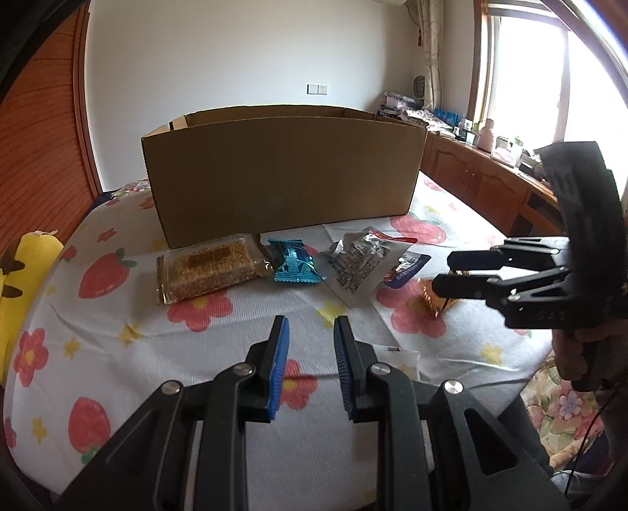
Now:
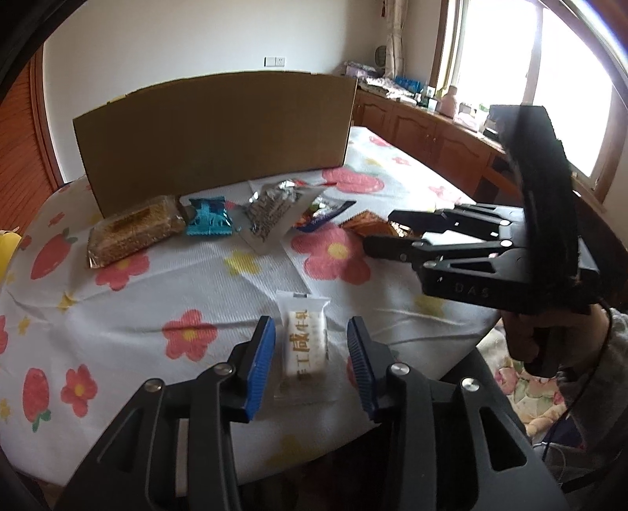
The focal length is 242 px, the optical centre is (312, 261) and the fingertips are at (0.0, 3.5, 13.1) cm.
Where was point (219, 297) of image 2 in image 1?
[315, 348]
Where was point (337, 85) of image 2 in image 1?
[408, 134]
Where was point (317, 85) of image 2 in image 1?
[389, 133]
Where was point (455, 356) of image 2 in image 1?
[508, 398]
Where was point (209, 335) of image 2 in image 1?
[309, 386]
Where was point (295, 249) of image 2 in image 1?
[381, 303]
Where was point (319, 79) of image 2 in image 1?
[391, 127]
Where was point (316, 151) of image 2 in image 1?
[386, 200]
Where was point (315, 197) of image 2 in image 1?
[401, 253]
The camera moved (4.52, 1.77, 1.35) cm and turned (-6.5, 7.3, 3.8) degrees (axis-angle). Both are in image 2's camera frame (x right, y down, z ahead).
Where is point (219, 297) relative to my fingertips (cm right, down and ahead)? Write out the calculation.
In image 1: (315, 348)
Lens distortion: too large to triangulate
Estimated depth ≈ 14.5 cm
Right of the camera ≈ -5.9 cm
Down from the camera ≈ 2.3 cm
Offset = (right, down, depth) - fingertips = (-5.9, 2.3, 14.5) - (0.0, 3.5, 13.1) = (-5.9, -1.2, 1.4) cm
Is that point where the fingertips would close? no
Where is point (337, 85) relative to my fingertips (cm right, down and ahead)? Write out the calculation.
In image 1: (408, 134)
Lens distortion: too large to triangulate
Estimated depth ≈ 21.2 cm
Right of the camera ≈ 2.7 cm
Down from the camera ≈ -19.2 cm
Offset = (right, down, depth) - fingertips = (2.7, -19.2, 21.2) - (0.0, 3.5, 13.1) = (2.7, -22.7, 8.1) cm
Is that point where the fingertips would close? no
